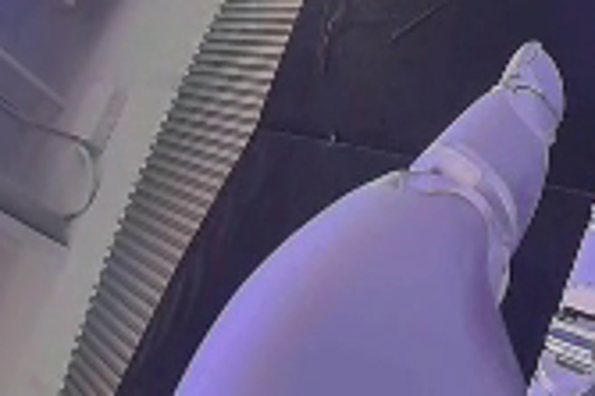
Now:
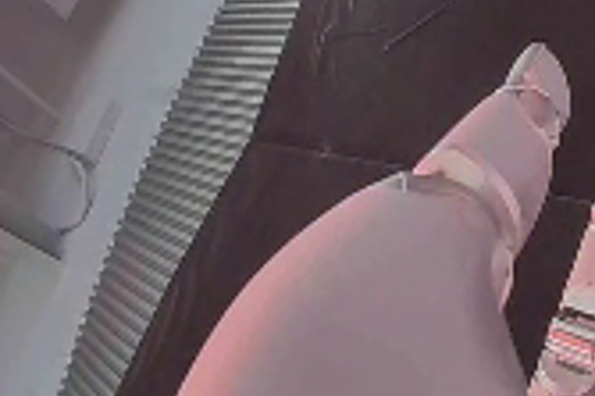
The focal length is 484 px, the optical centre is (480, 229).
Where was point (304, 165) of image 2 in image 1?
[311, 154]
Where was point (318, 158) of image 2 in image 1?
[325, 147]
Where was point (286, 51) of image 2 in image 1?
[293, 39]
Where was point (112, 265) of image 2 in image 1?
[117, 251]
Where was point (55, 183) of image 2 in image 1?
[60, 169]
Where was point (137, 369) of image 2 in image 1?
[143, 354]
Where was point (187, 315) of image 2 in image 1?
[193, 301]
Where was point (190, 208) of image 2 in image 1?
[195, 194]
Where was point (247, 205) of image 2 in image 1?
[254, 192]
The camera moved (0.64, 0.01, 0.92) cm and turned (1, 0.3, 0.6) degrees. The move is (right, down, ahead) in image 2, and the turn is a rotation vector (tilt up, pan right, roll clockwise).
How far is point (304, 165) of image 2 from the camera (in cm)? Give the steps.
Match in image 1: (311, 154)
Lens distortion: too large to triangulate
Depth ~ 105.9 cm
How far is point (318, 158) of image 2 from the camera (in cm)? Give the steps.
Match in image 1: (325, 147)
Lens distortion: too large to triangulate
Depth ~ 105.1 cm
